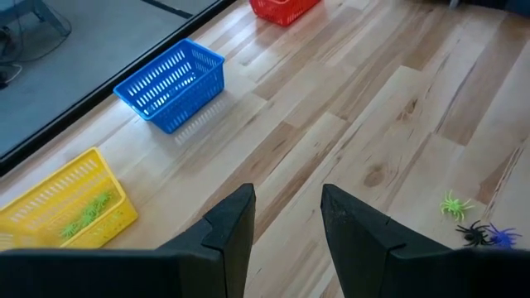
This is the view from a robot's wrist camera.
Prompt: Of the yellow basket seen at x=37, y=215 and the green spider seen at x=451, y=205, which would the gripper's fingertips have to travel a shorter distance to reach?
Response: The green spider.

Prompt: Which direction, right or left, would a robot push the green spider to get it to the blue basket seen at x=177, y=83?
Response: Left.

Prompt: To end up at the blue basket seen at x=177, y=83, does the green spider have to move farther from the camera or closer to it?
Response: Farther.

Prompt: In the image, to move the blue basket seen at x=177, y=83 to the yellow basket seen at x=37, y=215, is the direction down or up?
Response: Down.

